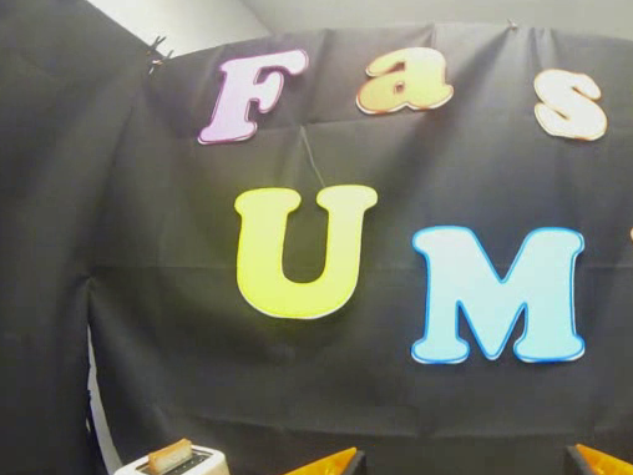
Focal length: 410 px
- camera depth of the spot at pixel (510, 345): 66.0 cm
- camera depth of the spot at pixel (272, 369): 79.5 cm
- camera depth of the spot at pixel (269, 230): 87.4 cm
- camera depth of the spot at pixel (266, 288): 84.1 cm
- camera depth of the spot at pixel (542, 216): 70.6 cm
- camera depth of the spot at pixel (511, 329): 66.7 cm
